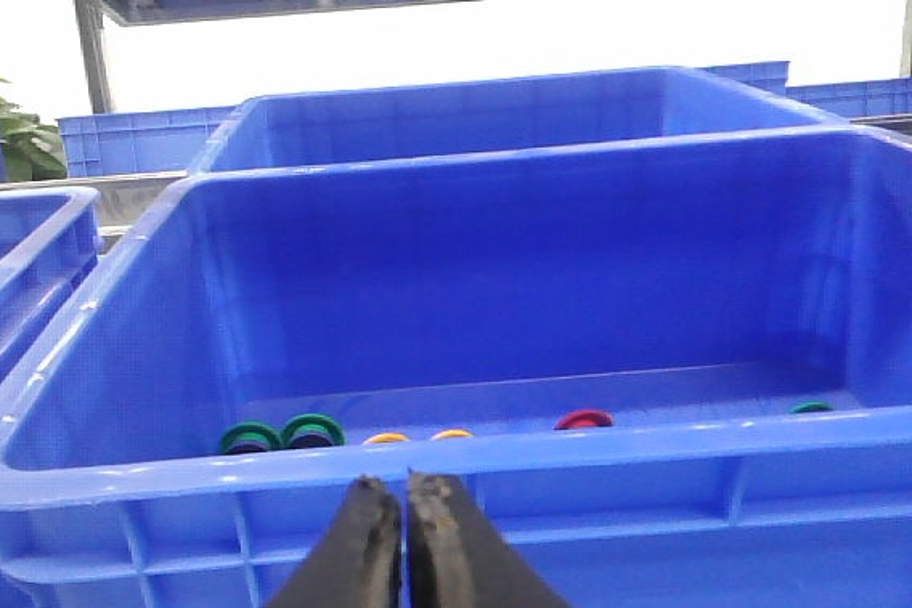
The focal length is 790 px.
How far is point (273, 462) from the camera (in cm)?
20.8
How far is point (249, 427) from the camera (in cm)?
45.0
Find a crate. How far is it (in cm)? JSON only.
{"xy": [378, 124], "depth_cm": 76.7}
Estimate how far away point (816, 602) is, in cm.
24.0
